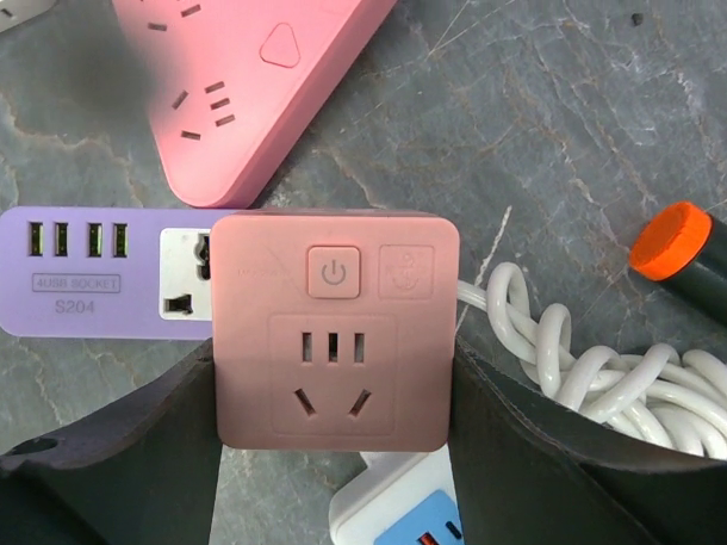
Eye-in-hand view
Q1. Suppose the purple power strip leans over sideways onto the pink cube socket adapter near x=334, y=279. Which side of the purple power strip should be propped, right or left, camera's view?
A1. Right.

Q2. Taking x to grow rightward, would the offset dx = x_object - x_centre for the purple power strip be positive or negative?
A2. Negative.

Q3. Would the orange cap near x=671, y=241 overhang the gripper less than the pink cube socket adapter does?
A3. Yes.

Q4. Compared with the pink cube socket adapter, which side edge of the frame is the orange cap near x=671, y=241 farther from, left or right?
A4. Left.

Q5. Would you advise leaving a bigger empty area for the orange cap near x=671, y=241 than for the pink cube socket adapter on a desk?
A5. No.

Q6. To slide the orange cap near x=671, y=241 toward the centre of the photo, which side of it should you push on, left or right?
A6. Right.

